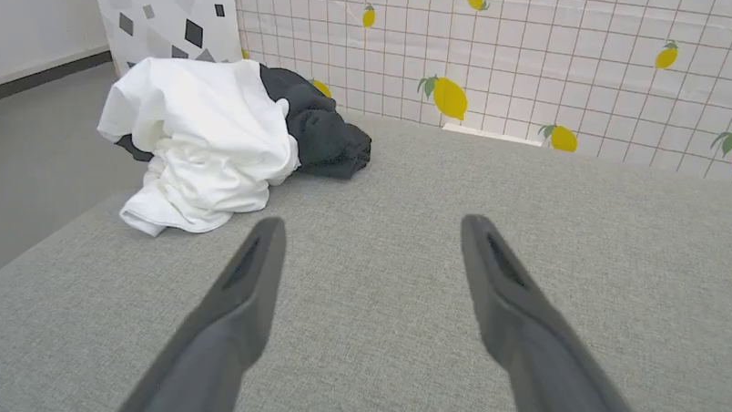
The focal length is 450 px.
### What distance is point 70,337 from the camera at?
26.4 centimeters.

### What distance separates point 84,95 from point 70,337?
149.6 centimeters.

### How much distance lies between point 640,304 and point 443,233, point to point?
13.3 centimeters.

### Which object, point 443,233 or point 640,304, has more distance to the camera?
Point 443,233.

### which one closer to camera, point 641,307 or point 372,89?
Point 641,307.

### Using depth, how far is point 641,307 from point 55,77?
188.4 centimeters.

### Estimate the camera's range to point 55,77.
155.8 centimeters.

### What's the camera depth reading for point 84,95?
146.8 centimeters.

